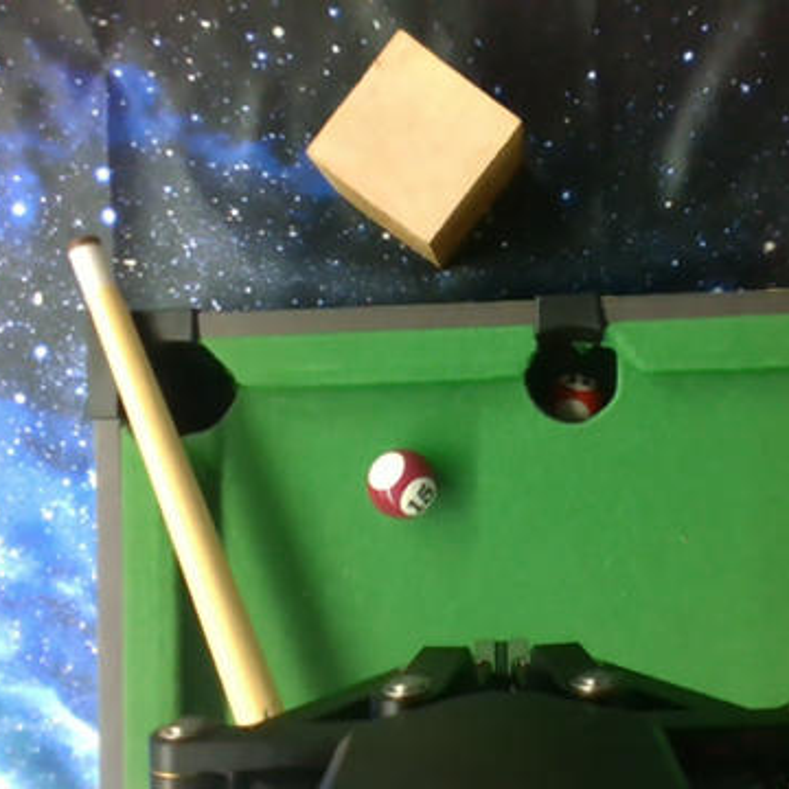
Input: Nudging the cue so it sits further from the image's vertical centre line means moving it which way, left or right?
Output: left
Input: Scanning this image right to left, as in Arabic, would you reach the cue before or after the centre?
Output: after
